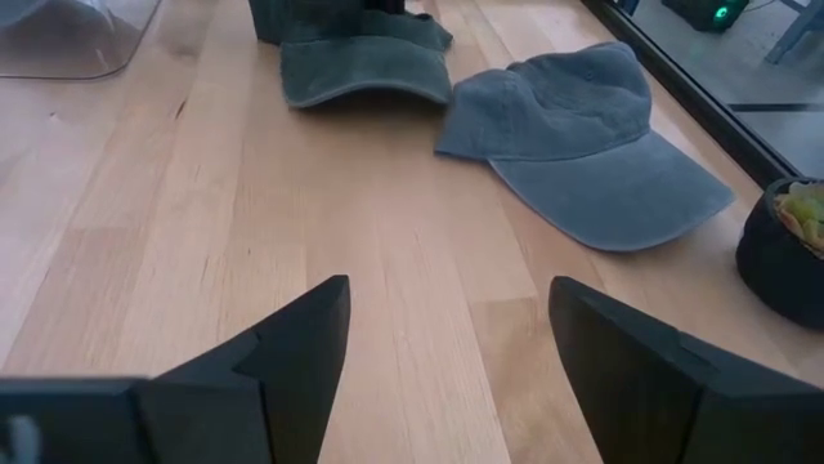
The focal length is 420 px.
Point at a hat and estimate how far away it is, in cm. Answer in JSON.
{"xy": [353, 47], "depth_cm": 33.7}
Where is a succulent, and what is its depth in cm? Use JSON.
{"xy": [800, 204], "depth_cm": 24.1}
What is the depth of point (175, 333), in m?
0.216
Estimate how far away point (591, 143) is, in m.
0.305
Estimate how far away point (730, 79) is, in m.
2.392
